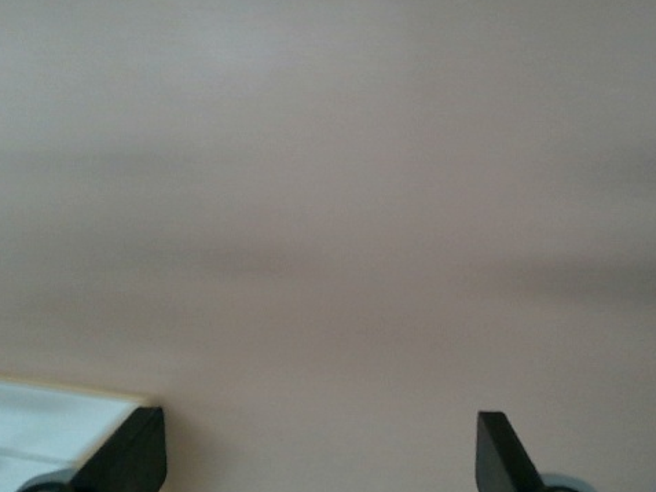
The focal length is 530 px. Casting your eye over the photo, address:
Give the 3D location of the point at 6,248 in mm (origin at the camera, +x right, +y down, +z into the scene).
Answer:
(-347, 2, 593)

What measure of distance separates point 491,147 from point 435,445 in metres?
0.295

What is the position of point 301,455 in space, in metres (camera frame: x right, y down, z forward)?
(-0.027, 0.221, 0.569)

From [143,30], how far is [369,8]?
206 millimetres

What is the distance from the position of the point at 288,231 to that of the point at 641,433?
14.48 inches

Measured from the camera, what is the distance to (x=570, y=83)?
39.7 centimetres

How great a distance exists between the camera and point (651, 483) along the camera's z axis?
1.552ft

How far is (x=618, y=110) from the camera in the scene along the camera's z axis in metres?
0.393

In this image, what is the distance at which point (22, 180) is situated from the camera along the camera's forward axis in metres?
0.561

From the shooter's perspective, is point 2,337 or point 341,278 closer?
point 341,278

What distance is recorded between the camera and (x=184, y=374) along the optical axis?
57.8 cm

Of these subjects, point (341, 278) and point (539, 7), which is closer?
point (539, 7)

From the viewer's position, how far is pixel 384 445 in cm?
53.8

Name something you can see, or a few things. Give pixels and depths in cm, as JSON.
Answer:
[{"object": "white panel", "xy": [14, 428], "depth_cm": 55.8}]

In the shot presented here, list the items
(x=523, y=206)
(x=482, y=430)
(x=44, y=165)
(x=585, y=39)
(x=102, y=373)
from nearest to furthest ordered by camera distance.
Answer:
(x=482, y=430)
(x=585, y=39)
(x=523, y=206)
(x=44, y=165)
(x=102, y=373)

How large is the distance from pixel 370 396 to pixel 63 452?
0.957ft

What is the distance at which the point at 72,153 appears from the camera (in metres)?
0.536

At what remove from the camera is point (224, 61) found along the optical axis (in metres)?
0.467
